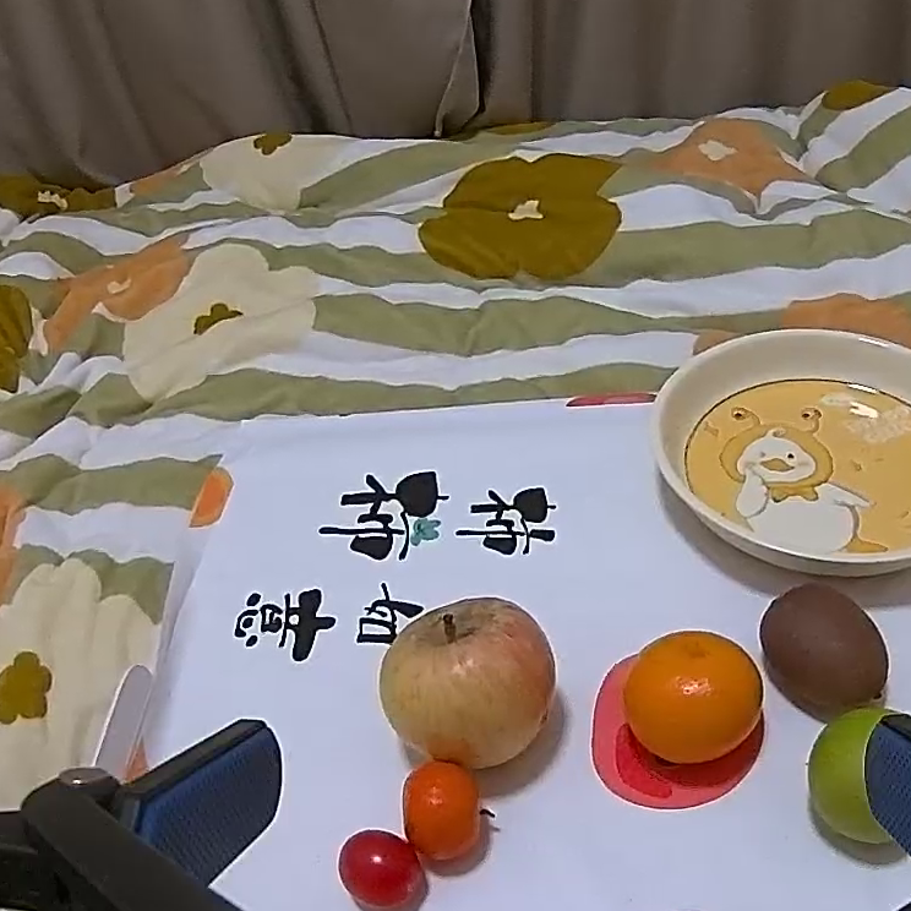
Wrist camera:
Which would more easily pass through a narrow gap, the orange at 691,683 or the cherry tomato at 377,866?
the cherry tomato

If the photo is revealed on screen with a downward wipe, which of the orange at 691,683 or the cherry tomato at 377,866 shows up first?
the orange

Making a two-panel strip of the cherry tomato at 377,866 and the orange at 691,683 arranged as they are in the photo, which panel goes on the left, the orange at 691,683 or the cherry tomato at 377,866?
the cherry tomato

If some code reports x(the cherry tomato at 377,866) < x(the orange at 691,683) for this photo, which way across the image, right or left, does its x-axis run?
right

